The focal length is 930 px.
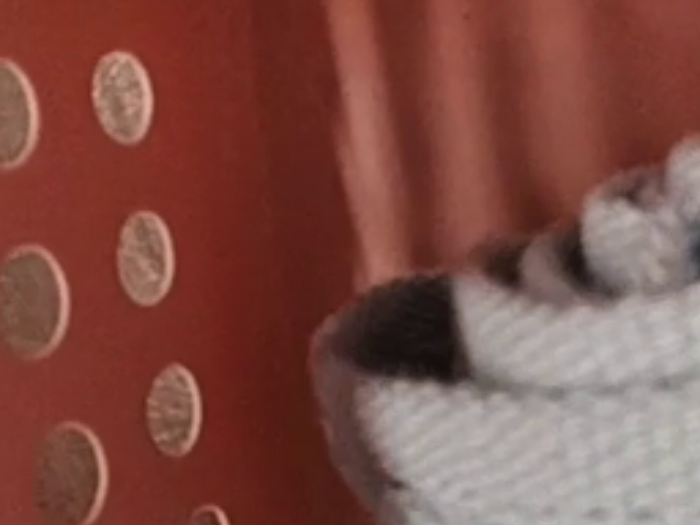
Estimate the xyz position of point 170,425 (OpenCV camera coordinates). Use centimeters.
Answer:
(-1.7, 1.5, 8.8)

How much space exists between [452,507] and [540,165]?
0.148ft

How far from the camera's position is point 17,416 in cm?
7.1

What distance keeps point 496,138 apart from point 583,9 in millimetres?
16

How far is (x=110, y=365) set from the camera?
81mm

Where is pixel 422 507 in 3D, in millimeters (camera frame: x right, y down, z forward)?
(5, 17, 63)

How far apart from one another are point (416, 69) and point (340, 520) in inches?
2.14

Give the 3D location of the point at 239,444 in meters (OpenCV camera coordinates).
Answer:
(-0.012, 0.019, 0.097)

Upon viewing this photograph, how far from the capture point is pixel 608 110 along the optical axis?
3.57 inches

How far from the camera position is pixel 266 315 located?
0.336 feet

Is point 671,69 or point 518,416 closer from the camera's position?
point 518,416

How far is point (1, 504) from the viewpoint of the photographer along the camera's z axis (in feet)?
0.224

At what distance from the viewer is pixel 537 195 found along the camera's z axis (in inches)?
3.74

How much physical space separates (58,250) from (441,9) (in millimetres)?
46

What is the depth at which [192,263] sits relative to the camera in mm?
92

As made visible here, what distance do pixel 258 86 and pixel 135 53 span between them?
0.021 metres

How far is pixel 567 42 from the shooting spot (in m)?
0.091

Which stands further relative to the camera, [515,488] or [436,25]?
[436,25]

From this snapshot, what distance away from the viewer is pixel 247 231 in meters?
0.100

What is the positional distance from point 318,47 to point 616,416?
6.1cm
